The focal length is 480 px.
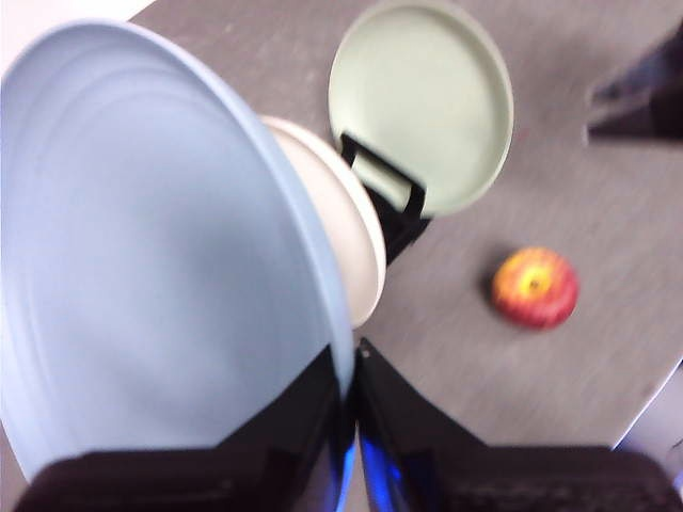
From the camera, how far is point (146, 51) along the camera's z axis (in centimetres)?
15.3

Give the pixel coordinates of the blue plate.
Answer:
[160, 267]

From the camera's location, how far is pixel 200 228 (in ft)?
0.562

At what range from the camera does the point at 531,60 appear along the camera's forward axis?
1.945 ft

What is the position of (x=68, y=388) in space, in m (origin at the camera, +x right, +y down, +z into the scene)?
(-0.119, 0.056, 0.207)

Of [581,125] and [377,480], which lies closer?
[377,480]

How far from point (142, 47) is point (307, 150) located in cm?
22.7

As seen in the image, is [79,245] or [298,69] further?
[298,69]

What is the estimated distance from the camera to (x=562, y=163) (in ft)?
1.744

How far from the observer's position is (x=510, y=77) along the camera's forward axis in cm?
58.6

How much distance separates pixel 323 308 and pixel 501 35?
0.611m

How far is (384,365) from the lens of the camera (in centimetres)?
11.3

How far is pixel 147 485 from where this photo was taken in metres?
0.052

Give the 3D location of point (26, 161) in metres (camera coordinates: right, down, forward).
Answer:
(-0.131, -0.039, 0.197)

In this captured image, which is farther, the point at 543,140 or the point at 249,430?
the point at 543,140

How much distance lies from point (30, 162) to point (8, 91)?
0.028 m

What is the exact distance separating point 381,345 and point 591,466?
42.1 centimetres

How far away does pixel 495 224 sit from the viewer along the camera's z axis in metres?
0.512
